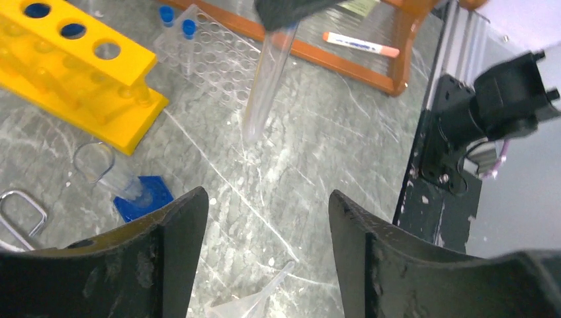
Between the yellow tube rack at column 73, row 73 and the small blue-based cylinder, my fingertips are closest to the small blue-based cylinder.
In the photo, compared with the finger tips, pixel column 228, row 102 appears higher.
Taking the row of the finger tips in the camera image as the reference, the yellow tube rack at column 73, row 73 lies above it.
